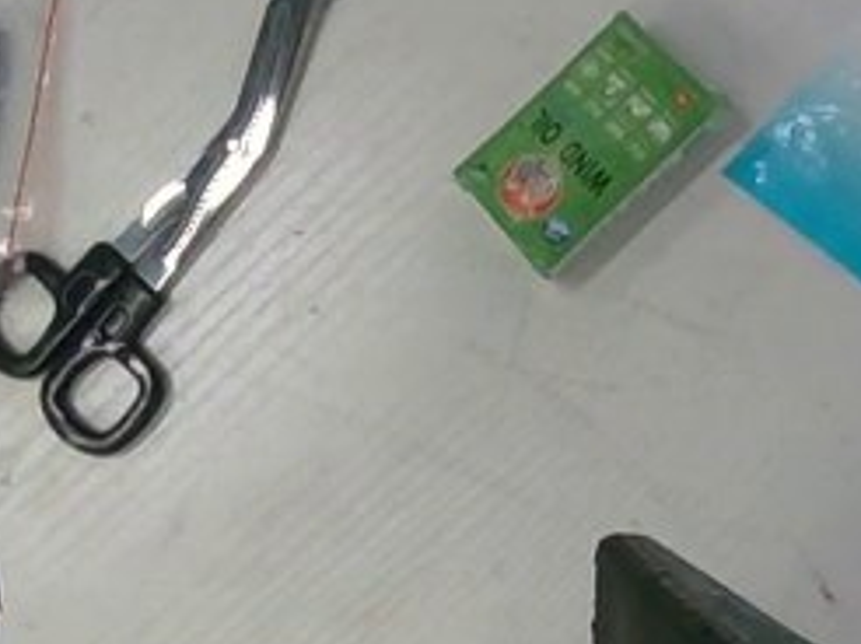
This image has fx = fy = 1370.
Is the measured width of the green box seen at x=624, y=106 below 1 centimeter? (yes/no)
no
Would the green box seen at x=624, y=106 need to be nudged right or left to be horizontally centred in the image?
left
